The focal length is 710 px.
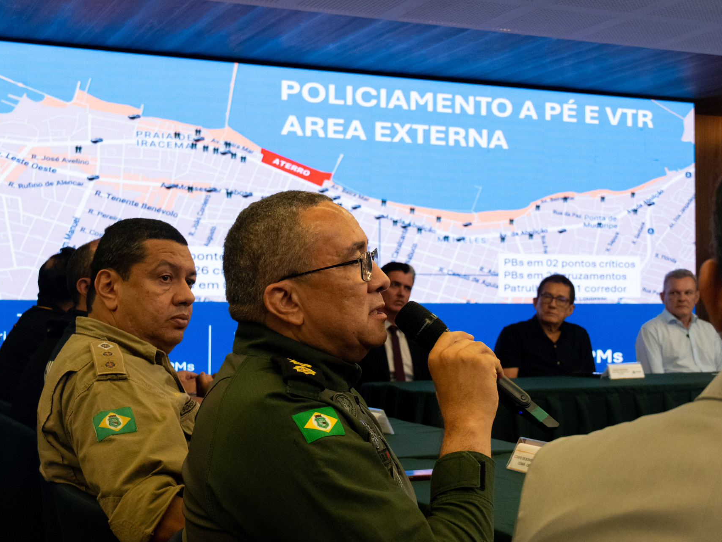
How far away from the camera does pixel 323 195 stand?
3.91 feet

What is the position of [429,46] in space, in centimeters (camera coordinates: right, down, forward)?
(54, -176, 557)

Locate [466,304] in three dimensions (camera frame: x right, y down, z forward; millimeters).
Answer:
(927, 298, 6229)

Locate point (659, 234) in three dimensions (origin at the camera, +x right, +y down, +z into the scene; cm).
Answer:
(285, -35, 677)

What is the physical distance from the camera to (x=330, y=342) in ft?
3.73

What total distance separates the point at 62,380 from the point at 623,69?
19.1 feet

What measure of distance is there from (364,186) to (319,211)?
486 centimetres

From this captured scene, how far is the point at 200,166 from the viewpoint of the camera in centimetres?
561

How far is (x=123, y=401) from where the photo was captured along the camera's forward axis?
1460 millimetres

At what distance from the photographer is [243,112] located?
5.68 meters

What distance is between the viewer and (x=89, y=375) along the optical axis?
59.2 inches

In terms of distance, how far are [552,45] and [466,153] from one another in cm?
114

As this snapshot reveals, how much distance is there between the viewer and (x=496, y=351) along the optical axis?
449 centimetres

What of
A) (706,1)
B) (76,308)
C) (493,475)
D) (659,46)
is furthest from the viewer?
(659,46)

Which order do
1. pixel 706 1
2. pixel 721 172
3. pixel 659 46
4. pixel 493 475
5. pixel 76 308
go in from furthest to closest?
pixel 659 46
pixel 706 1
pixel 76 308
pixel 493 475
pixel 721 172

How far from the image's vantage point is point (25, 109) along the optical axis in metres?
5.20

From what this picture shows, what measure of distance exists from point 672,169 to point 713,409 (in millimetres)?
6927

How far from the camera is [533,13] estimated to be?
492 centimetres

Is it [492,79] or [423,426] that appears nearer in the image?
[423,426]

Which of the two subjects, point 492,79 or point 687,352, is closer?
point 687,352

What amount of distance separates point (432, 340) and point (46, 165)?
15.6 feet

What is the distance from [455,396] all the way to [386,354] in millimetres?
3137

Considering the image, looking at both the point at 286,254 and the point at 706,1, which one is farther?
the point at 706,1
